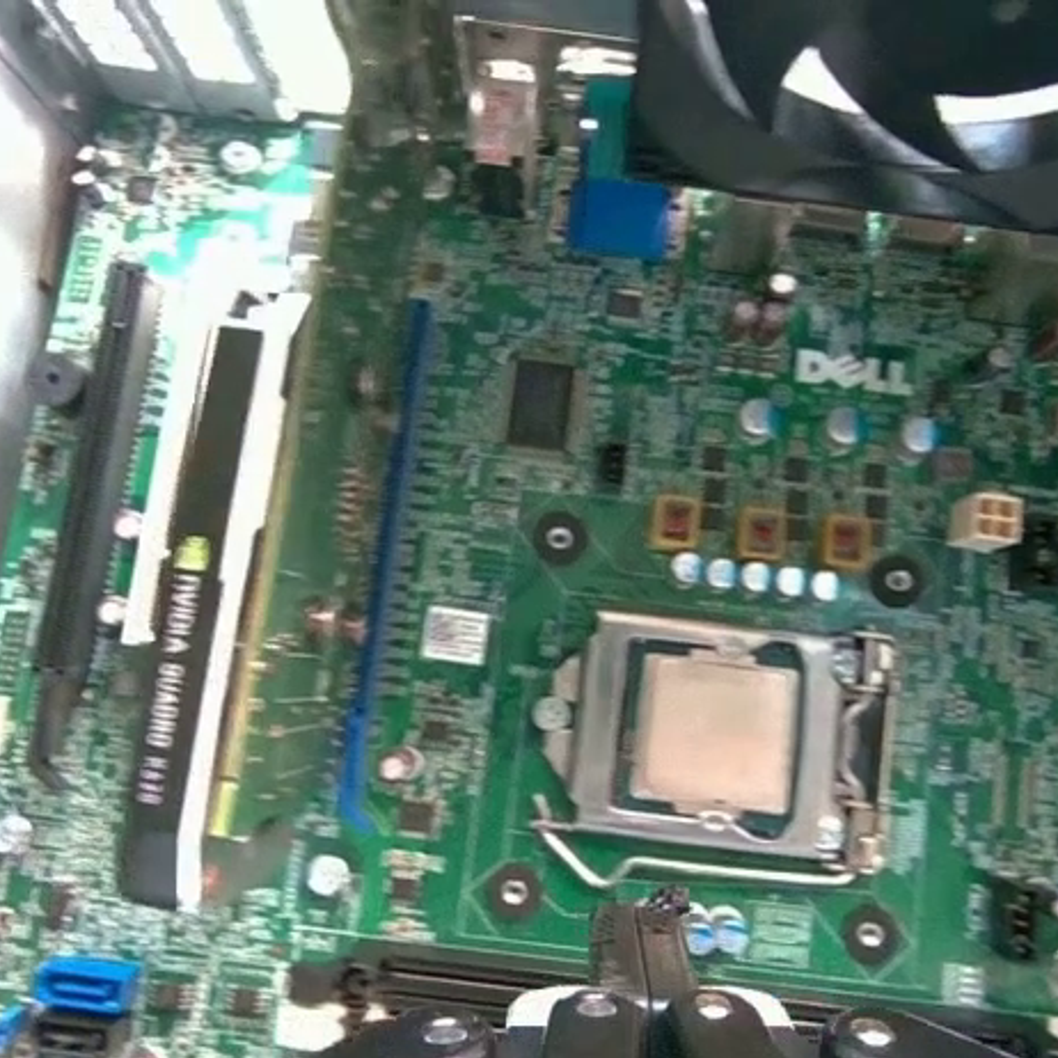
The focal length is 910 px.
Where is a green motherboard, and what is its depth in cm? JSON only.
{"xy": [688, 491], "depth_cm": 20.1}
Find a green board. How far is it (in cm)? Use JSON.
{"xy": [999, 784], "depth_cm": 19.4}
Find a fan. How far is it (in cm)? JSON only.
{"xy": [1045, 115], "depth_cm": 14.7}
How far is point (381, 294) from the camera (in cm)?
16.4
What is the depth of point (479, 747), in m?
0.194
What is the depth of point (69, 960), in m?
0.182
